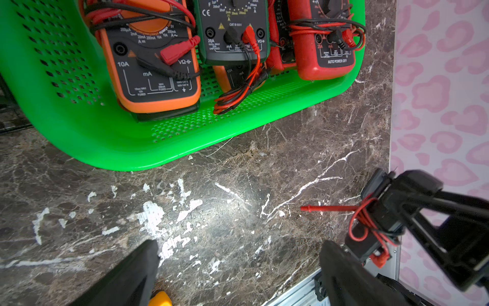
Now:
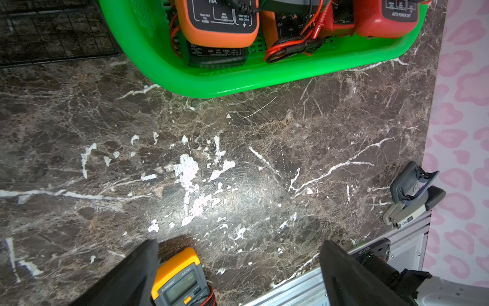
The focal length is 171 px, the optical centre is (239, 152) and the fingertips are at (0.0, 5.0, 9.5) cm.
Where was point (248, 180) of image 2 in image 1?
[218, 214]
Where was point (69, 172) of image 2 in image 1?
[21, 242]
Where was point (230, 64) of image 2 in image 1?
[184, 114]
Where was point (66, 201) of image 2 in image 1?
[20, 270]
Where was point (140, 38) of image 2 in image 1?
[69, 126]
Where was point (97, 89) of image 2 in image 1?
[44, 154]
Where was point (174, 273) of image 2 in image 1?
out of view
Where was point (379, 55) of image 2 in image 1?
[327, 93]
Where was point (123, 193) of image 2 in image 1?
[84, 251]
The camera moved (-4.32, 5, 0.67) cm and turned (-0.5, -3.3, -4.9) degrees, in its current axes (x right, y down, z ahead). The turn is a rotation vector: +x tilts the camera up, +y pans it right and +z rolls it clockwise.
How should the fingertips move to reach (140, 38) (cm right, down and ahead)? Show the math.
Same point in image 1: (69, 126)
Lens distortion: small, but non-square pixels can throw off triangulation
Depth ≈ 12.9 cm
Right of the camera ≈ -7.4 cm
Down from the camera ≈ -8.0 cm
From the fingertips = (right, down, depth) - fingertips = (-7.4, -8.0, 12.9) - (0.0, 5.0, 9.5) = (-7.4, -13.0, 3.4) cm
Would the fingertips close on that exact spot? no
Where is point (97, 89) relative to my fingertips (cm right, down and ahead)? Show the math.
Same point in image 1: (44, 154)
Lens distortion: small, but non-square pixels can throw off triangulation
Depth ≈ 19.6 cm
Right of the camera ≈ -16.2 cm
Down from the camera ≈ -6.8 cm
From the fingertips = (right, down, depth) - fingertips = (-16.2, -6.8, 19.6) - (0.0, 5.0, 9.5) = (-16.2, -11.8, 10.1) cm
Would the fingertips close on that exact spot? no
